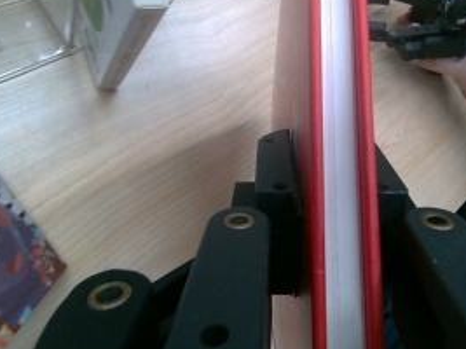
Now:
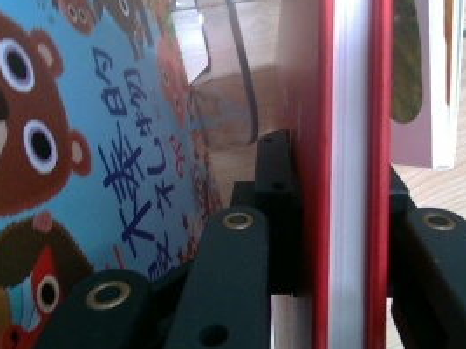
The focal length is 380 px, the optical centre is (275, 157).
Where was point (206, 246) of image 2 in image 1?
on the gripper
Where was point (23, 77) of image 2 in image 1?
out of view
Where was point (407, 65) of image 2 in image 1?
out of view
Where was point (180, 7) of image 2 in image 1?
out of view
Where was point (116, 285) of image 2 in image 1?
on the gripper
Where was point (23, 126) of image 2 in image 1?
out of view
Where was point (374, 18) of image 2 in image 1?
moved
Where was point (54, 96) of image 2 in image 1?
out of view
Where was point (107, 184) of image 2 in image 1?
out of view
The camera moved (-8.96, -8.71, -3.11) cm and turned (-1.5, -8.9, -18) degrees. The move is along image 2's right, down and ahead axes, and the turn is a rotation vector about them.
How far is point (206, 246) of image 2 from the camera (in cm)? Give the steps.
Same point in image 1: it moves with the camera, so can't triangulate
Estimated depth ≈ 6.8 cm
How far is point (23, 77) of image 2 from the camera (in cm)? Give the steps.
Same point in image 1: out of view, so can't triangulate
Estimated depth ≈ 8.4 cm
